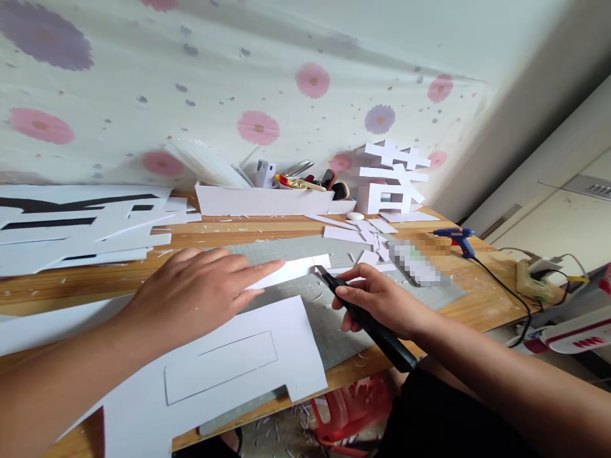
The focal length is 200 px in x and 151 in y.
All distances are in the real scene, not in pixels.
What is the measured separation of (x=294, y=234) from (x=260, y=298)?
0.685 feet

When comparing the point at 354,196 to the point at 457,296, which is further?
the point at 354,196

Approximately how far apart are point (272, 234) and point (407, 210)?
449 mm

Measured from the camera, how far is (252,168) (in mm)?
578

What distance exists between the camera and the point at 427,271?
0.404 meters

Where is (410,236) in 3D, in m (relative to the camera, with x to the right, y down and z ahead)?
(0.303, 0.029, 0.532)

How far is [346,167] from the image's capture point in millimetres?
624

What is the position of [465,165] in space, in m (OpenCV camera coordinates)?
(0.636, -0.338, 0.689)

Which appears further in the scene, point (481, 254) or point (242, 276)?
point (481, 254)

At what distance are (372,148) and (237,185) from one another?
0.372 metres

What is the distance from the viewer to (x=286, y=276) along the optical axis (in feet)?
0.878

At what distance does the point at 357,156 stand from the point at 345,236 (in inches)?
12.97

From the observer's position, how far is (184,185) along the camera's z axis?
1.959 feet

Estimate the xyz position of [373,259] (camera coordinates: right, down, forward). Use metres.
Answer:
(0.149, 0.089, 0.417)

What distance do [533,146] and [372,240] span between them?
854 mm

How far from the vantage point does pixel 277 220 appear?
0.531 metres

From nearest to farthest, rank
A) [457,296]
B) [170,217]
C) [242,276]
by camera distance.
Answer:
[242,276], [457,296], [170,217]

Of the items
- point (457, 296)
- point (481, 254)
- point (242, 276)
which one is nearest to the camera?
point (242, 276)

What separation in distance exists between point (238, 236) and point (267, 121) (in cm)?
37.0

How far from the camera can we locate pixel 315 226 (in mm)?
520

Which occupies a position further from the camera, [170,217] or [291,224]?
[291,224]

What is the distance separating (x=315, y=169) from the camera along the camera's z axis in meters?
0.602

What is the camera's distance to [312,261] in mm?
287
